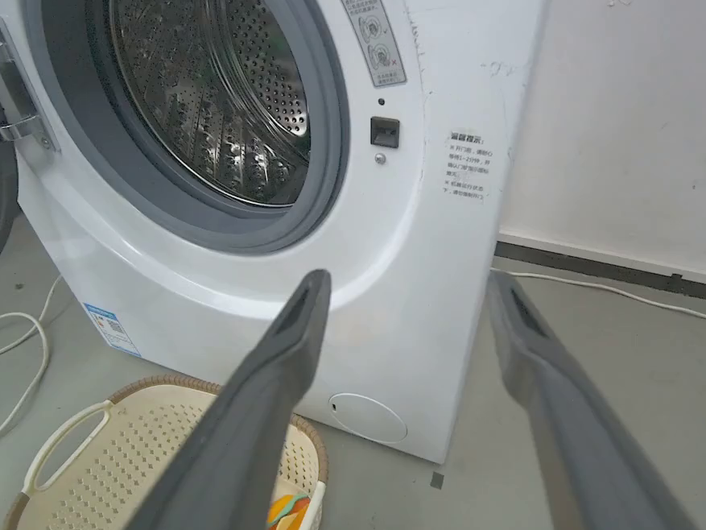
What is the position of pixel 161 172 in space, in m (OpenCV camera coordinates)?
(-0.241, -0.117, 0.522)

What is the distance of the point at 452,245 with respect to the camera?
31.0cm

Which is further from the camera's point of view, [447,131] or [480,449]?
[480,449]

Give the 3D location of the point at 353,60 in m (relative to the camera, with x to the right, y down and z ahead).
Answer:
(0.001, -0.145, 0.277)

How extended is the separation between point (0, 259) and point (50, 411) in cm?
55.9

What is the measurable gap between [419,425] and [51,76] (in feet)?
1.830

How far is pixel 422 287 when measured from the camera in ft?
1.147

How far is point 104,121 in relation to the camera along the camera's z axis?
1.522 ft

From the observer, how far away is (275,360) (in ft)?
0.269

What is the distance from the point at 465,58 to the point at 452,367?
0.953 ft

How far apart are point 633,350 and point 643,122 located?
419 millimetres

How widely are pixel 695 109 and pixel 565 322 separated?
1.441 ft

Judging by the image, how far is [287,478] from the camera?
552mm

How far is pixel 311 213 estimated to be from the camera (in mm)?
376

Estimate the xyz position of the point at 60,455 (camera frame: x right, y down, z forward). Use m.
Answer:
(-0.435, 0.284, 0.622)

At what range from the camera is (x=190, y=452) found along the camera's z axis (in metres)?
0.065

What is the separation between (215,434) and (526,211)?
0.869m

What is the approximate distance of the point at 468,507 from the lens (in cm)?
52.5

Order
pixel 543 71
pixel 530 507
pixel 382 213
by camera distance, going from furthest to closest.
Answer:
pixel 543 71 > pixel 530 507 > pixel 382 213

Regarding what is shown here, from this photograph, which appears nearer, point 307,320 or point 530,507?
point 307,320

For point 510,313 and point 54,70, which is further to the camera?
point 54,70

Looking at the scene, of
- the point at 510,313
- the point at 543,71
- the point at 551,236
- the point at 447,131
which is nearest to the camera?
the point at 510,313

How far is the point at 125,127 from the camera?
49.5 cm
